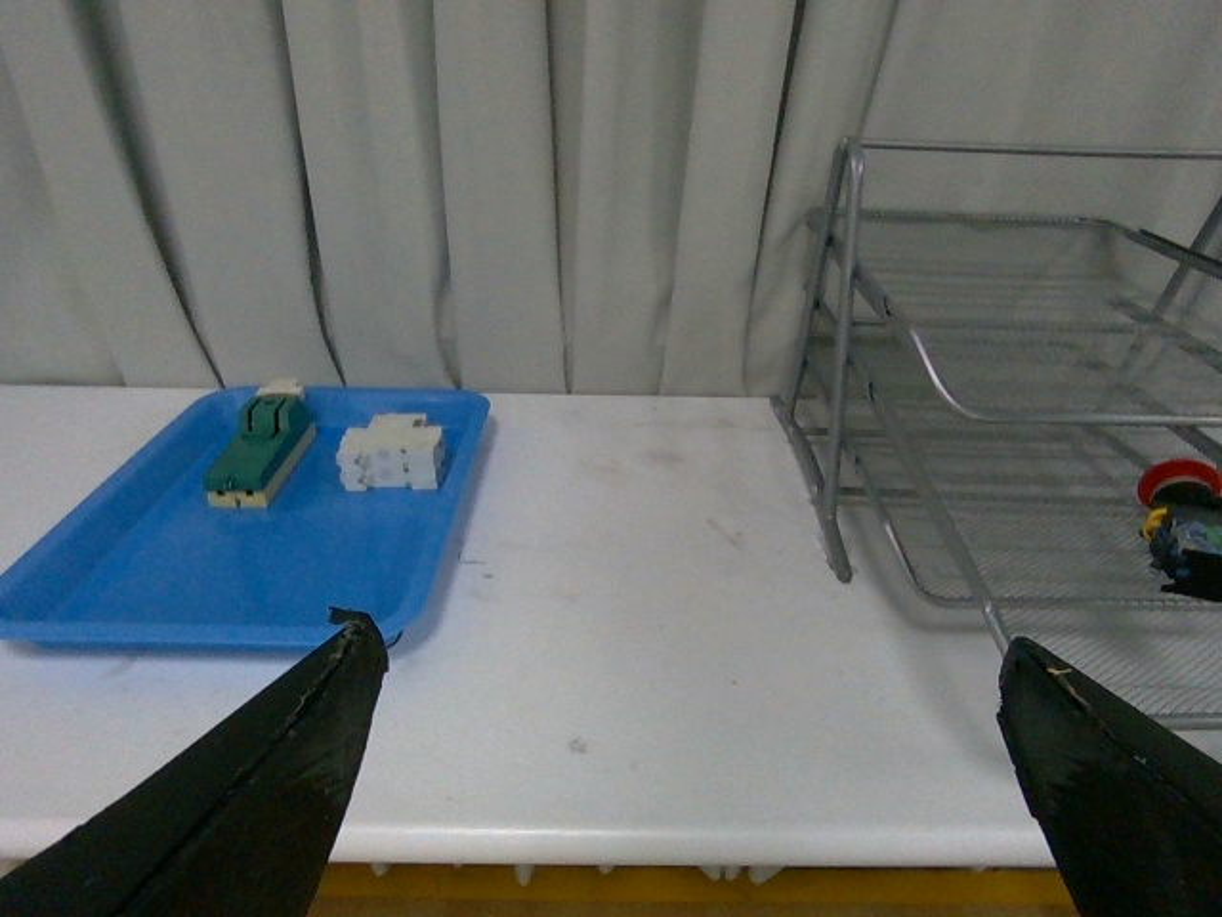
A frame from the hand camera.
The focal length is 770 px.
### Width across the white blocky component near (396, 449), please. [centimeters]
8.4 cm

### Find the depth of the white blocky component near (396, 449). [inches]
It's 23.8 in away.

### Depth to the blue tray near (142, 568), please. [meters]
That's 0.528 m.

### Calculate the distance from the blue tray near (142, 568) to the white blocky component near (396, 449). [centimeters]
Estimated: 19.4 cm.

